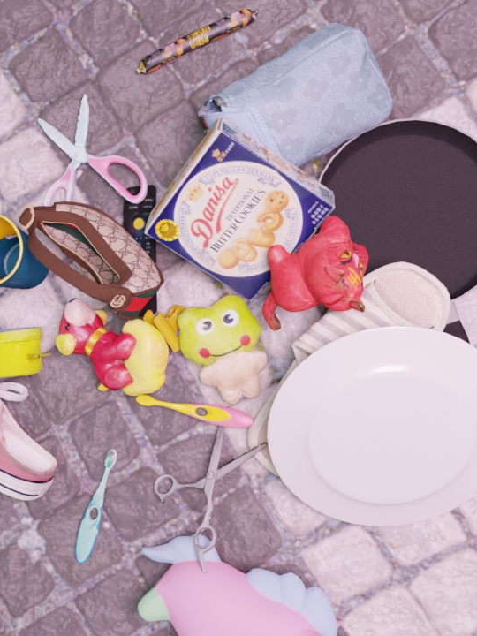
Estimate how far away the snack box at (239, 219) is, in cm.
84.3
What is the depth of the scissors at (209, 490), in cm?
86.8
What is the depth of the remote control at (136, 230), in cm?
92.6
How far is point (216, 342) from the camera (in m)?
0.869
